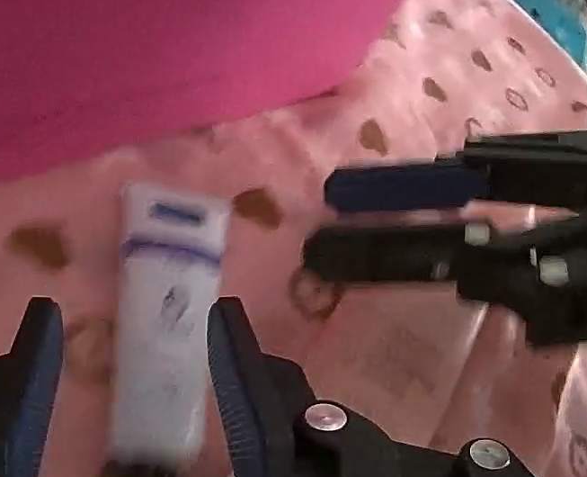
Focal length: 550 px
Prompt: Give the pixel coordinates of the white tube.
Response: (170, 322)

Prompt: Distance of point (278, 258) relative to point (346, 346), in mm? No need to be exact. Just the number.
Response: 52

Prompt: What's the camera's distance to point (488, 359), in mm? No need to be exact. Just the number.
Response: 203

